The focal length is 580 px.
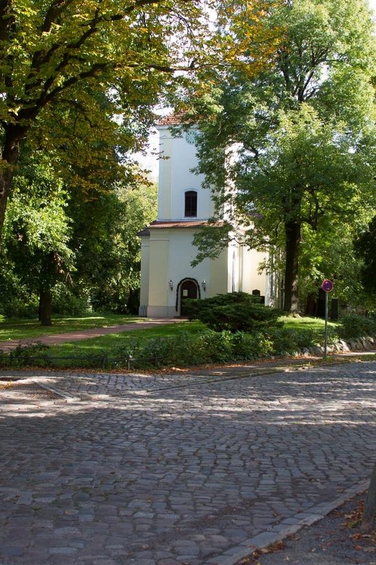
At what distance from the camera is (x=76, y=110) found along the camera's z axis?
14354mm

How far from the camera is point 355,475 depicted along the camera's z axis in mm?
6480

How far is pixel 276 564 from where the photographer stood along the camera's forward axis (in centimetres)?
405

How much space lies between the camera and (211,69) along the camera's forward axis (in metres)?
12.8

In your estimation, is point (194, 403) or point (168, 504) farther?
point (194, 403)

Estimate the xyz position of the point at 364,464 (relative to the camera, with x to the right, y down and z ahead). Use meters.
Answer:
(2.13, 2.20, 6.95)

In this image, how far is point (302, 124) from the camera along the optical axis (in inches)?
1129

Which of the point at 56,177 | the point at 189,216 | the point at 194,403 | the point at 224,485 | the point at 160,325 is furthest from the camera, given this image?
the point at 189,216

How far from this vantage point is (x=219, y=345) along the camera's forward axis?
18.5m

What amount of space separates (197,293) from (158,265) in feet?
12.7

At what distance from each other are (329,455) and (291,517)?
8.04 ft

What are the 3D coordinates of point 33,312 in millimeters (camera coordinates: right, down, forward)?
(-13836, 2731, 51618)

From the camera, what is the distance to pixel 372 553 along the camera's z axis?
4.21 m

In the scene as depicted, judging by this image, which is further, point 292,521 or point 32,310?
point 32,310

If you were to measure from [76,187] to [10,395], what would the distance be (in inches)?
304

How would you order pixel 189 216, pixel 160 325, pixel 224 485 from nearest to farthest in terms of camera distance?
1. pixel 224 485
2. pixel 160 325
3. pixel 189 216

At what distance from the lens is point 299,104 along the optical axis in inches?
1216

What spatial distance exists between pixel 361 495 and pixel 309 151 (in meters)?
24.3

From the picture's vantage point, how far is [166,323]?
34682 mm

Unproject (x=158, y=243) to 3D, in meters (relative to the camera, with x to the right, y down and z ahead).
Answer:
(-2.31, -3.02, 44.81)

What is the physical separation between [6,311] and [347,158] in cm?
3380

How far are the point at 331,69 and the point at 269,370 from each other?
2068cm

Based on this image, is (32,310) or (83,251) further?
(32,310)
